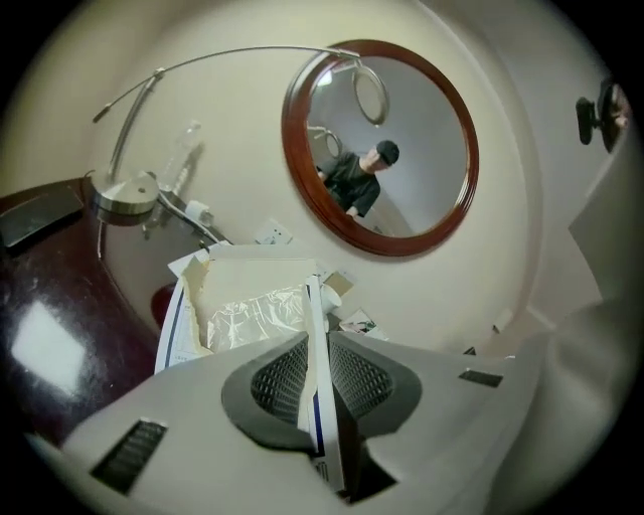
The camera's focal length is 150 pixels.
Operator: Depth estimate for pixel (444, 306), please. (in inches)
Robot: 28.0
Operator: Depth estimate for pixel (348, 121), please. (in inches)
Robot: 13.8
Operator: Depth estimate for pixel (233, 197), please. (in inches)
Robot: 16.0
